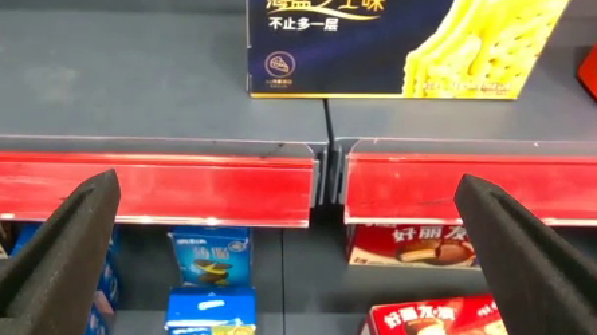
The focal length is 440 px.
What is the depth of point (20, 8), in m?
0.320
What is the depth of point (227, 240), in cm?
53.2
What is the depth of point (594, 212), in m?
0.237
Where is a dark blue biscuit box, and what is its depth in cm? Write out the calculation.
Pixel: (212, 248)
Opposite edges: (176, 256), (250, 256)
Size in the image = 250 - 176 = 74 px
Actual size ≈ 9.3 cm
Distance = focal length × actual size / size in the image = 440 × 9.3 / 74 = 55.3 cm
